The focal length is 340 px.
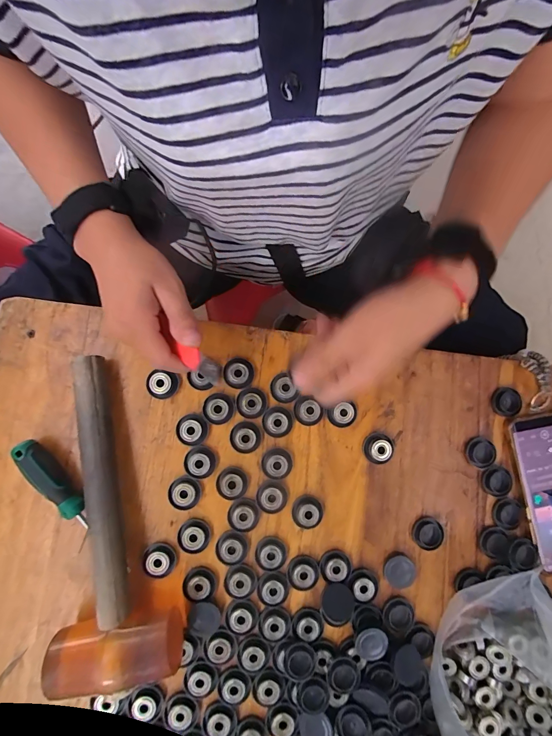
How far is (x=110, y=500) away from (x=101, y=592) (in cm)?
7.7

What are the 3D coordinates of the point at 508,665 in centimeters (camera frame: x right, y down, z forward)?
(23.0, 29.5, 33.7)

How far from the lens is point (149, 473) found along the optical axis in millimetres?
354

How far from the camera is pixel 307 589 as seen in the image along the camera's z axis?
34.8cm

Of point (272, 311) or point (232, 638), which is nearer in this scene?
point (232, 638)

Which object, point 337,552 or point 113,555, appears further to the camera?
point 337,552

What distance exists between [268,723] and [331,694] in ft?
0.22

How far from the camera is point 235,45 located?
0.19m

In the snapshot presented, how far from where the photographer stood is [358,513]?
1.192ft

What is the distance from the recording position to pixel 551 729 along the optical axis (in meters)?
0.34

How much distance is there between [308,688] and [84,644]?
0.22 metres

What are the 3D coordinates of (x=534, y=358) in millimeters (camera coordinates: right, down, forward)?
(309, -11, 407)

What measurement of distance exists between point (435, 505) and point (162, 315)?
0.34 metres

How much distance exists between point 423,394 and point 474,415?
6.3 centimetres

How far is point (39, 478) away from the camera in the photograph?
0.33 m

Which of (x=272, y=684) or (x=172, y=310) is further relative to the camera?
(x=272, y=684)

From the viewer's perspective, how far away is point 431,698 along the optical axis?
1.130ft

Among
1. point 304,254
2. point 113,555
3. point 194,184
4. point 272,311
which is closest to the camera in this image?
point 194,184

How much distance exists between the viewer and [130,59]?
0.599 feet

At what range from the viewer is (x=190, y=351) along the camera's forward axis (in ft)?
0.90

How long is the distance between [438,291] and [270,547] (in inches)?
11.37

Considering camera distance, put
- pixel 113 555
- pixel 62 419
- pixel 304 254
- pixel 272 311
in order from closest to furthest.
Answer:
pixel 113 555 < pixel 62 419 < pixel 304 254 < pixel 272 311

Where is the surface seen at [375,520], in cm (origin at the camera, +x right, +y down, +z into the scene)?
(10.8, 16.6, 36.9)
